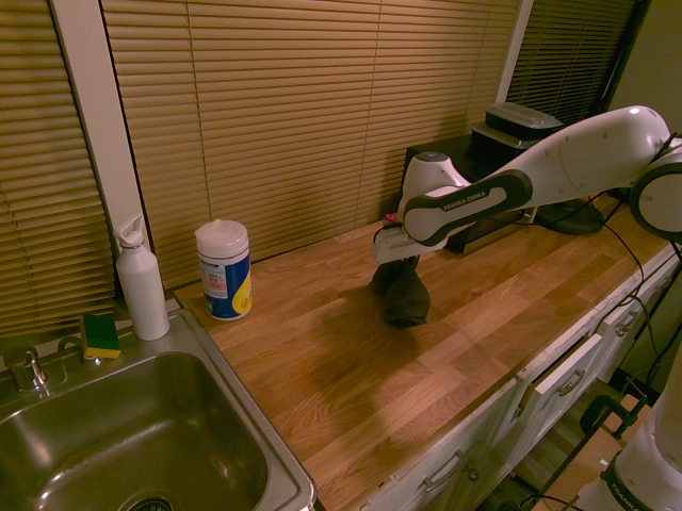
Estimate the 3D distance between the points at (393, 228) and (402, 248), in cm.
6.1
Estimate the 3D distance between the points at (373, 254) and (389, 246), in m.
0.04
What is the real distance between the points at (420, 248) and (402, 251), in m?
0.05
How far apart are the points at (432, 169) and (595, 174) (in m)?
0.31
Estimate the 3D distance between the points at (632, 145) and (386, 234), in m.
0.49
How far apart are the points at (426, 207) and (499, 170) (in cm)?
13.9
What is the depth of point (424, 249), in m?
1.01
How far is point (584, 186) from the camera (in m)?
0.62
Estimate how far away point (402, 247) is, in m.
0.97
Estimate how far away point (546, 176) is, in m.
0.64
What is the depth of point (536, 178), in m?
0.64
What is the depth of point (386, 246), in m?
0.95
